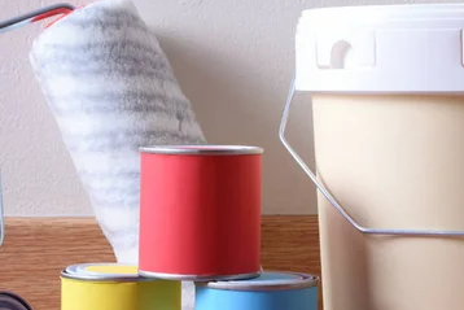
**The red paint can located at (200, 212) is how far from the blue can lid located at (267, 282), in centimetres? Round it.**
My estimate is 6 centimetres.

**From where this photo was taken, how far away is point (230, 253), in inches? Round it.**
Looks like 40 inches.

